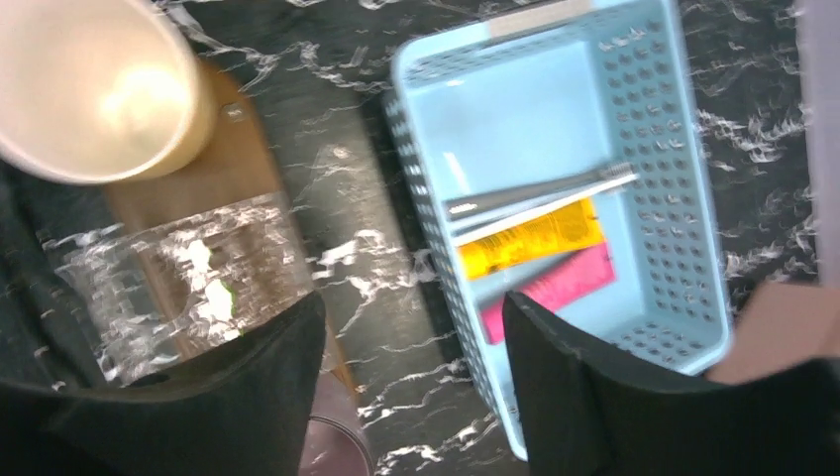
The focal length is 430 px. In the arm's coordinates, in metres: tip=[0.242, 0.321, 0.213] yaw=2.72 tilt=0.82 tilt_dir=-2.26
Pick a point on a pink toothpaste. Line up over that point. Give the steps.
Pink toothpaste: pixel (584, 273)
Going straight down, the gripper lands at: (339, 244)
Gap right in the picture ≈ 0.213 m
Gap up in the picture ≈ -0.033 m
Picture right, in the arm's axes = (cos(yaw), sin(yaw)) = (cos(2.72), sin(2.72)) = (-0.912, 0.409)
Picture up, in the arm's axes = (-sin(yaw), cos(yaw)) = (-0.409, -0.912)
Move = gap right · picture right + gap up · picture up = 0.213 · (-0.912, 0.409) + (-0.033) · (-0.409, -0.912) = (-0.181, 0.117) m
New position = tip + move = (0.242, 0.321) + (-0.181, 0.117) = (0.061, 0.438) m
Length of the move = √((-0.181)² + 0.117²) = 0.216 m
Lined up to begin with (within 0.02 m)? 0.216 ≥ 0.02, so no
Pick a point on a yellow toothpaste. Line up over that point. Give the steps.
Yellow toothpaste: pixel (561, 232)
Going straight down, the gripper lands at: (339, 244)
Gap right in the picture ≈ 0.183 m
Gap up in the picture ≈ 0.005 m
Picture right, in the arm's axes = (cos(yaw), sin(yaw)) = (cos(2.72), sin(2.72)) = (-0.912, 0.409)
Picture up, in the arm's axes = (-sin(yaw), cos(yaw)) = (-0.409, -0.912)
Move = gap right · picture right + gap up · picture up = 0.183 · (-0.912, 0.409) + 0.005 · (-0.409, -0.912) = (-0.169, 0.070) m
New position = tip + move = (0.242, 0.321) + (-0.169, 0.070) = (0.073, 0.391) m
Length of the move = √((-0.169)² + 0.070²) = 0.183 m
Lined up to begin with (within 0.02 m)? 0.183 ≥ 0.02, so no
